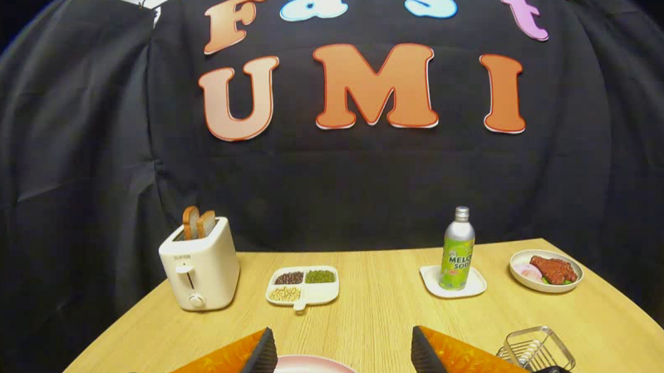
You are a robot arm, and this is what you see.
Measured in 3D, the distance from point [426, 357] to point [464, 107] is 796 millimeters.
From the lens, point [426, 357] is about 96 millimeters away.
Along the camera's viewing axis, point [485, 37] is 646 millimeters out.
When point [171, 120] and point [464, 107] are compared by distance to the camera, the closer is point [464, 107].
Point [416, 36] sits 681 millimeters from the camera.
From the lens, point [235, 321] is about 412 millimeters away.
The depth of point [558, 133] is 674 millimeters.
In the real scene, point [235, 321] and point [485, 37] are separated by 1095 millimeters, point to point.
